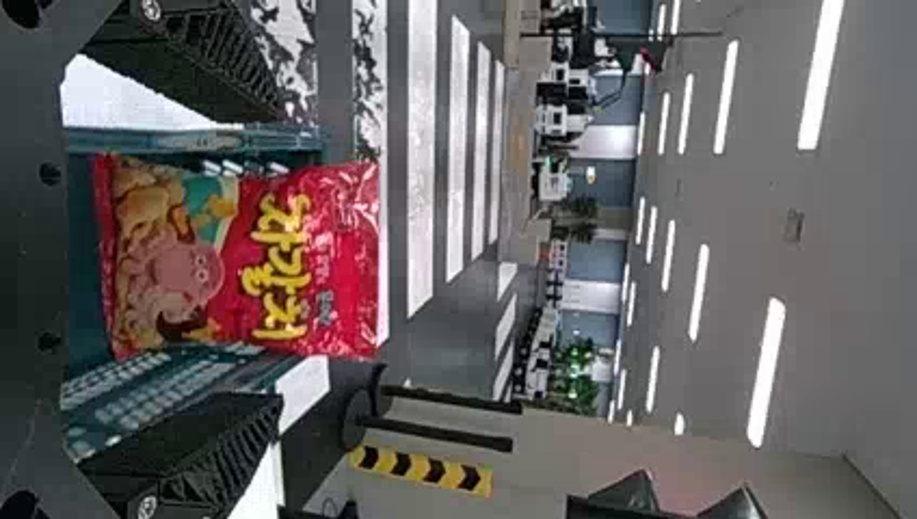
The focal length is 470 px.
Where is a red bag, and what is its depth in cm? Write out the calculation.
Location: (241, 256)
Opposite edges: (102, 257), (377, 257)
Span in the image = 377 - 102 = 275 px
Real span ~ 22.4 cm
Distance from the camera = focal length * real span / span in the image = 470 * 22.4 / 275 = 38.3 cm
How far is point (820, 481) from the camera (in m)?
2.438
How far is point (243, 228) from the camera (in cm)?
38.0
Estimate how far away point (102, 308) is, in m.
0.391
